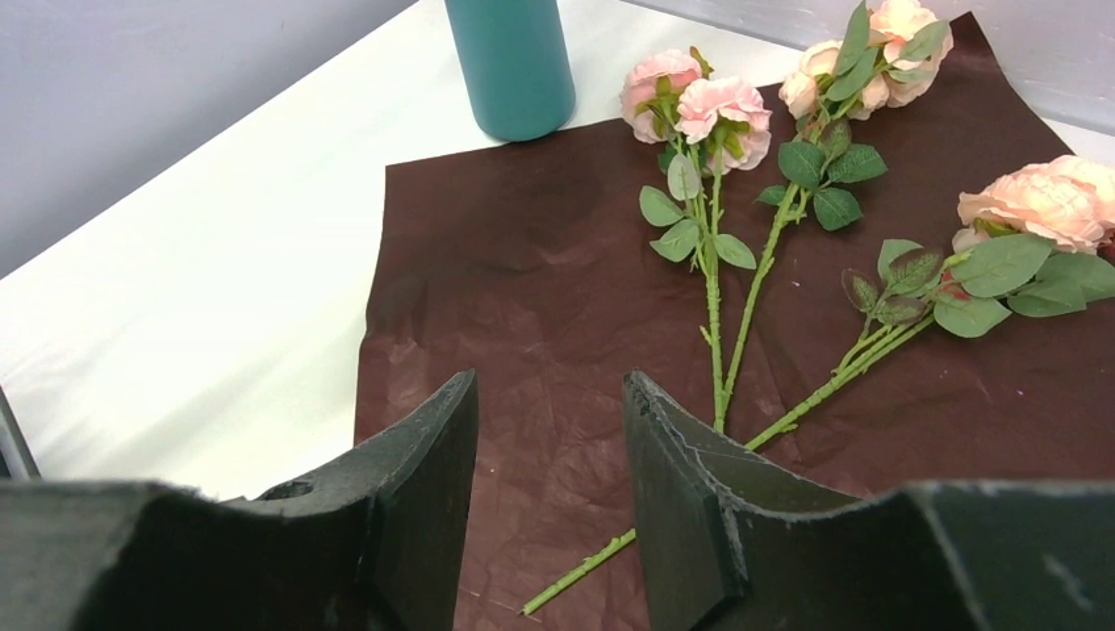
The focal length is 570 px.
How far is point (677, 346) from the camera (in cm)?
37.9
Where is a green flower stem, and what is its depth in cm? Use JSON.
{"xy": [593, 561], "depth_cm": 31.2}
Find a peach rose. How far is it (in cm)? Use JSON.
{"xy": [718, 99], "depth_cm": 43.2}
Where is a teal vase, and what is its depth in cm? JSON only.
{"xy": [509, 38], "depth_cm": 45.1}
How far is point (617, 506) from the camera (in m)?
0.33
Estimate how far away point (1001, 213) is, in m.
0.33
